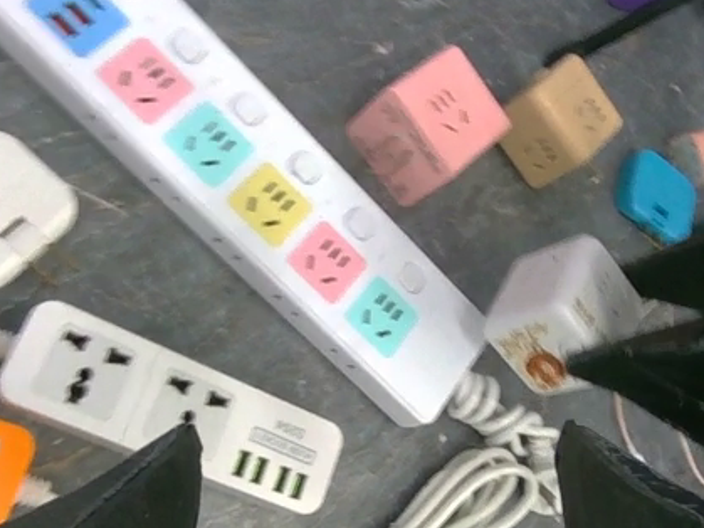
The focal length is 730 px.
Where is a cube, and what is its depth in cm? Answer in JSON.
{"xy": [556, 303], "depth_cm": 34.9}
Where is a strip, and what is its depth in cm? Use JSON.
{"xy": [220, 160], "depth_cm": 36.5}
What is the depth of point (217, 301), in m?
0.384
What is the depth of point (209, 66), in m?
0.370
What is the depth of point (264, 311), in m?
0.396
